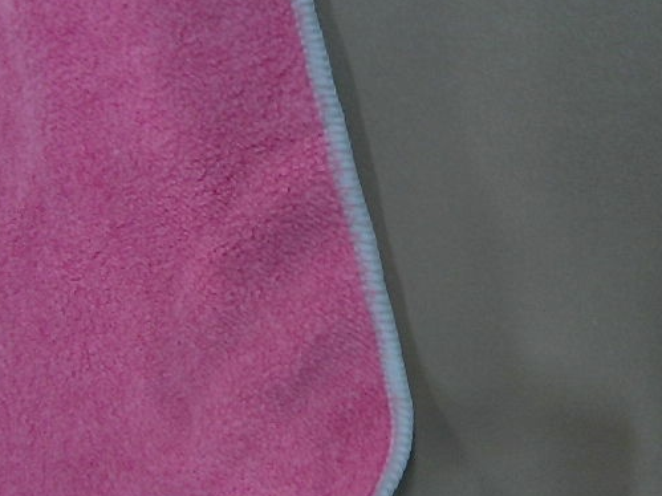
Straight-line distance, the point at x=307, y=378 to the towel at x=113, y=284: 0.075 m.
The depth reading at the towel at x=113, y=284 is 0.202 m.
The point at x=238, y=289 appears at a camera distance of 0.185 m.
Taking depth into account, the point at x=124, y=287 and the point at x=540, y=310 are 0.130 m apart.
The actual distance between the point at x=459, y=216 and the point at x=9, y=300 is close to 0.164 m.
